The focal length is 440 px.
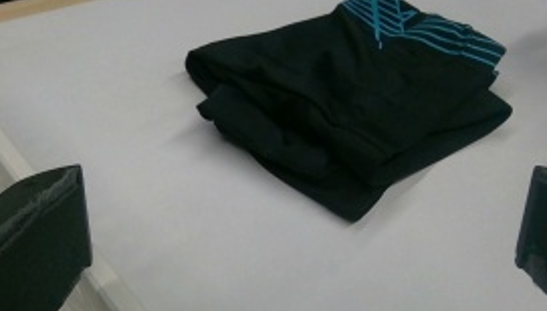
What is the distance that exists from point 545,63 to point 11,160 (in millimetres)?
406

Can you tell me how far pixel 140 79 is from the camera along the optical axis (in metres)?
0.316

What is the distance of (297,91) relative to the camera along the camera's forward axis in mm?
246

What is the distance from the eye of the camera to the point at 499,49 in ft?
1.019

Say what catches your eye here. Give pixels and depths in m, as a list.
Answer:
- garment [352,101]: 0.261 m

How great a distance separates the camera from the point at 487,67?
12.00 inches

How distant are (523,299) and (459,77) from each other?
0.523 ft

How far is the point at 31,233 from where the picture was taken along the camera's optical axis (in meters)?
0.066

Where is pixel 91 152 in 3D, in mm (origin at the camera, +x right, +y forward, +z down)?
(-107, 254, -2)

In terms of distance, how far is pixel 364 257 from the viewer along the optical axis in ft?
0.689

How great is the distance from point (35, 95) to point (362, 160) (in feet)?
0.737

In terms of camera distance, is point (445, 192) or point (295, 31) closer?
point (445, 192)

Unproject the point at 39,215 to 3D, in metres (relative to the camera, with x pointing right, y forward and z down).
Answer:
(-0.037, 0.068, 0.009)

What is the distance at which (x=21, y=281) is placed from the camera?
0.208 ft

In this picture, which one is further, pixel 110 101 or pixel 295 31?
pixel 295 31

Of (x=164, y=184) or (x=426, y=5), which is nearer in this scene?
(x=164, y=184)

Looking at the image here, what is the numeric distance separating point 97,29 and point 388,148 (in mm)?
280

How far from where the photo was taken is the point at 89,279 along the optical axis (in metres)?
0.087
